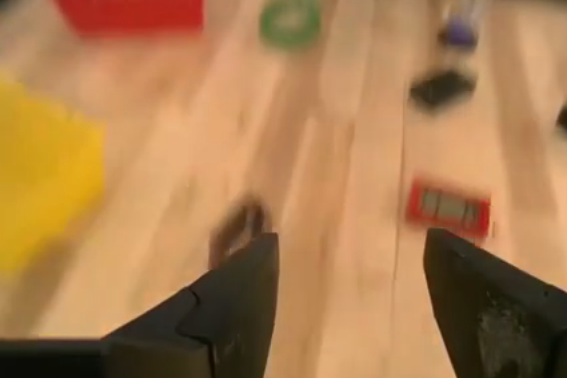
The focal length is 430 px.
In a horizontally flipped copy of this photo, is the watch near (238,229) to the right or left of the red rectangle near (448,206)?
right
Pick the item nearer the photo's right edge: the watch near (238,229) or the red rectangle near (448,206)?
the red rectangle
